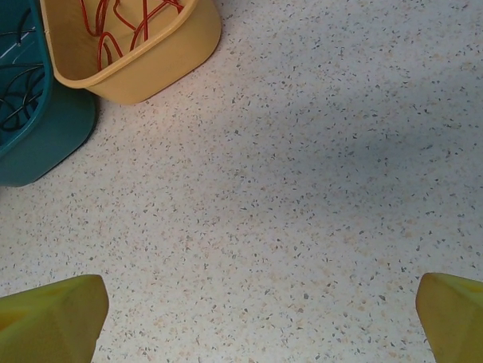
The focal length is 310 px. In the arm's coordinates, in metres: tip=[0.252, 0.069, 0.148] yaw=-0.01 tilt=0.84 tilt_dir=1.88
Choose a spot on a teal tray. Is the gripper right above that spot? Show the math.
Teal tray: pixel (48, 132)
Spot straight below the gripper: (326, 283)
Offset right in the image ≈ -0.233 m
Offset up in the image ≈ 0.134 m
Image right, in the arm's axes = (cos(yaw), sin(yaw)) = (cos(-0.01), sin(-0.01)) = (1.000, -0.010)
Image up, in the arm's axes = (-sin(yaw), cos(yaw)) = (0.010, 1.000)
Move = offset right · image right + offset up · image up = -0.233 · (1.000, -0.010) + 0.134 · (0.010, 1.000) = (-0.232, 0.136) m
Goal = tip + move = (0.252, 0.069) + (-0.232, 0.136) = (0.020, 0.205) m
Length of the move = √((-0.232)² + 0.136²) = 0.269 m
Lined up (within 0.02 m)? 0.269 ≥ 0.02, so no
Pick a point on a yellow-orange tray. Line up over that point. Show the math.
Yellow-orange tray: pixel (159, 60)
Spot straight below the gripper: (326, 283)
Offset right in the image ≈ -0.120 m
Offset up in the image ≈ 0.184 m
Image right, in the arm's axes = (cos(yaw), sin(yaw)) = (cos(-0.01), sin(-0.01)) = (1.000, -0.010)
Image up, in the arm's axes = (-sin(yaw), cos(yaw)) = (0.010, 1.000)
Move = offset right · image right + offset up · image up = -0.120 · (1.000, -0.010) + 0.184 · (0.010, 1.000) = (-0.118, 0.185) m
Goal = tip + move = (0.252, 0.069) + (-0.118, 0.185) = (0.134, 0.254) m
Length of the move = √((-0.118)² + 0.185²) = 0.219 m
Lined up to begin with (within 0.02 m)? 0.219 ≥ 0.02, so no
